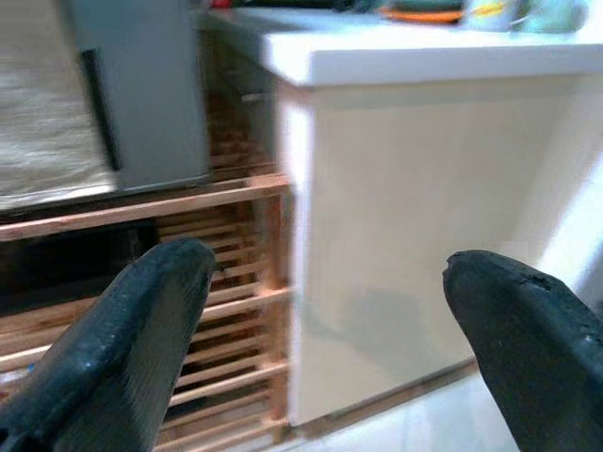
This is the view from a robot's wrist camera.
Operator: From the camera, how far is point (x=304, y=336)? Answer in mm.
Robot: Approximately 626 millimetres.
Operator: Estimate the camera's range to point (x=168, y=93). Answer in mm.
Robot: Approximately 370 millimetres.
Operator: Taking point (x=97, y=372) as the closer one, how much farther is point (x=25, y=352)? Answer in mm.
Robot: Approximately 413 millimetres.
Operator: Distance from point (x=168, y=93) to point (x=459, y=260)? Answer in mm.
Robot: Approximately 349 millimetres.
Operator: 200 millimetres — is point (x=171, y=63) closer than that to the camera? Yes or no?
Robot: No.
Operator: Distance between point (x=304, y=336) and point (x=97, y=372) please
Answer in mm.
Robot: Approximately 595 millimetres.
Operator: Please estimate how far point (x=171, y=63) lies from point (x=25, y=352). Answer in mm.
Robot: Approximately 393 millimetres.
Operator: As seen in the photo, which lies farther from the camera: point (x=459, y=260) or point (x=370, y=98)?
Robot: Point (x=370, y=98).
